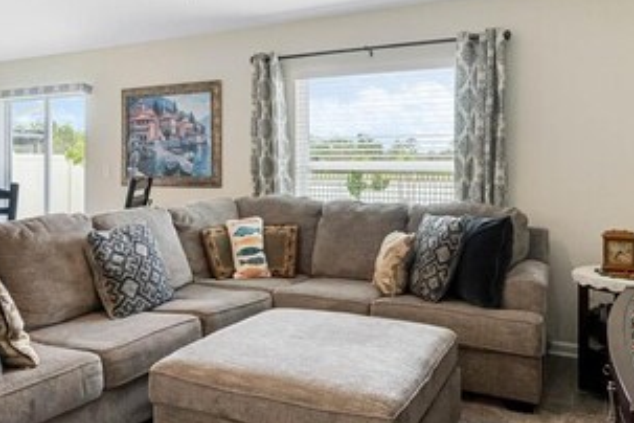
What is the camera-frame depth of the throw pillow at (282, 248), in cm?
410.2
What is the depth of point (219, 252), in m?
4.00
